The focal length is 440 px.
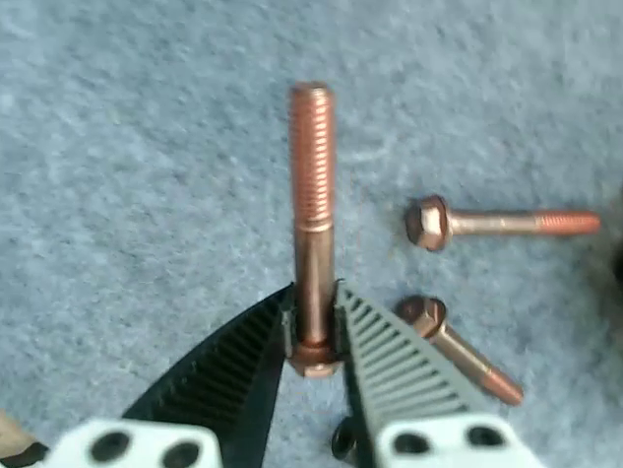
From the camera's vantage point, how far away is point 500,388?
19.7cm

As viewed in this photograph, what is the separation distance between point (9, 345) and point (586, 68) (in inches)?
9.35

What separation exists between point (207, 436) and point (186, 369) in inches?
0.91

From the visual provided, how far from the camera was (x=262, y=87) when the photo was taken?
0.492 feet

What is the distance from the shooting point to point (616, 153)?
179mm

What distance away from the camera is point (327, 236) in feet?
0.371

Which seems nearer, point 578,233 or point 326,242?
point 326,242

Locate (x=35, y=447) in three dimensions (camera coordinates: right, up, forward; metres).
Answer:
(-0.111, -0.086, 0.177)

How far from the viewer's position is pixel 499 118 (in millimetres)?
167

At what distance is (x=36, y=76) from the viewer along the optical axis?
139 millimetres

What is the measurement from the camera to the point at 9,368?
16.6cm

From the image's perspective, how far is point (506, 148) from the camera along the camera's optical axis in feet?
0.559

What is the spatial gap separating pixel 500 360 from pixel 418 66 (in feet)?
0.434

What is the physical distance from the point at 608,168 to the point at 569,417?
0.122m

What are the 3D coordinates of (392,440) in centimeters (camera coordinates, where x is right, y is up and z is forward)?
(1.4, -3.5, 7.6)

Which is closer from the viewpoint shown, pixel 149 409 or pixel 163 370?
pixel 149 409

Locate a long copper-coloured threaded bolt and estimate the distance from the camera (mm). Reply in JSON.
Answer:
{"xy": [311, 195], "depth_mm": 108}

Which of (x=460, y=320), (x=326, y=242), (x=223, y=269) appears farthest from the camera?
(x=460, y=320)
